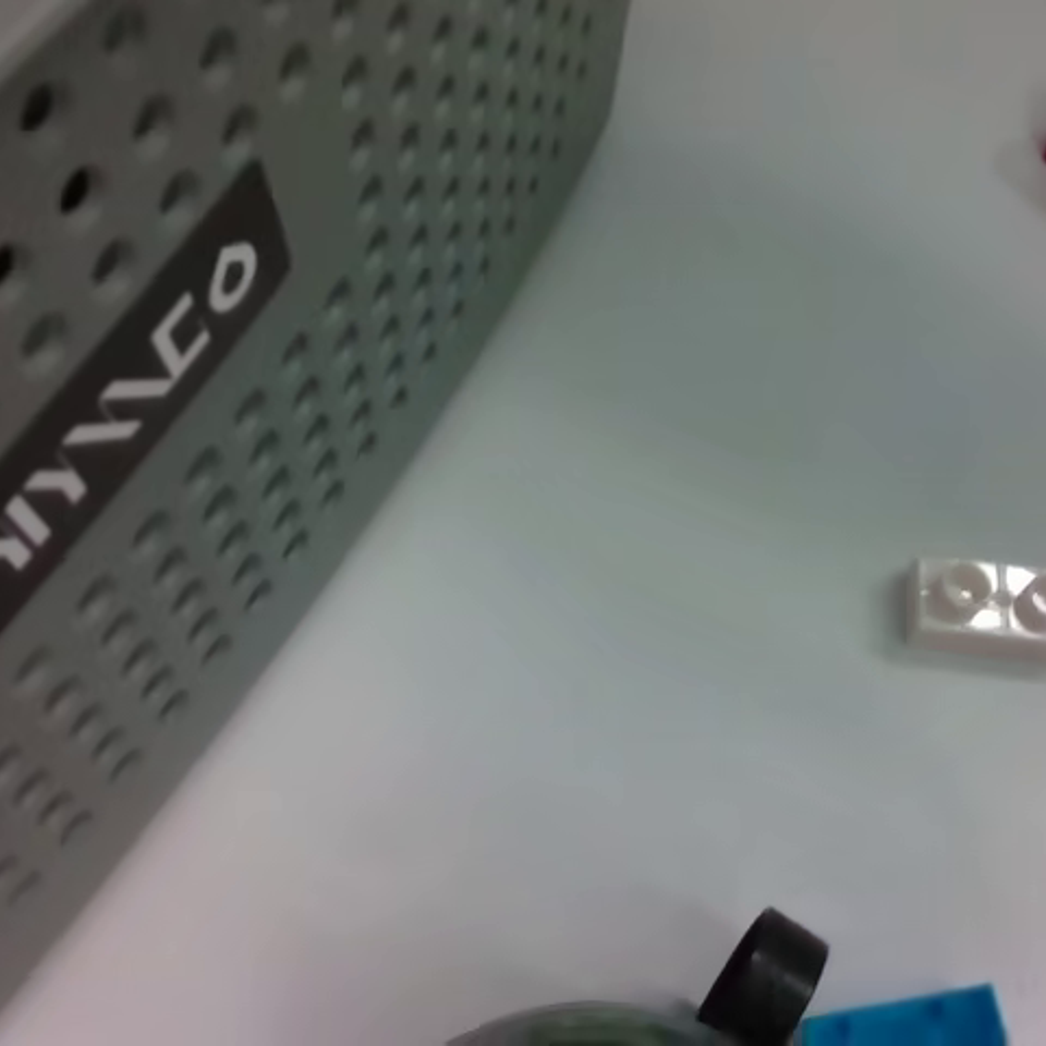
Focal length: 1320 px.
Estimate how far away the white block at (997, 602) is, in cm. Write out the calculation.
Actual size ≈ 1.7 cm
Endpoints: (991, 654), (1002, 565)
Size in pixels = √((1002 - 991)² + (654 - 565)²) = 90 px
Distance = focal length · actual size / size in pixels = 1320 · 1.7 / 90 = 24.9 cm
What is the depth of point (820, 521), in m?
0.264
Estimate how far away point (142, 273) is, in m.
0.135
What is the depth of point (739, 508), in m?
0.264
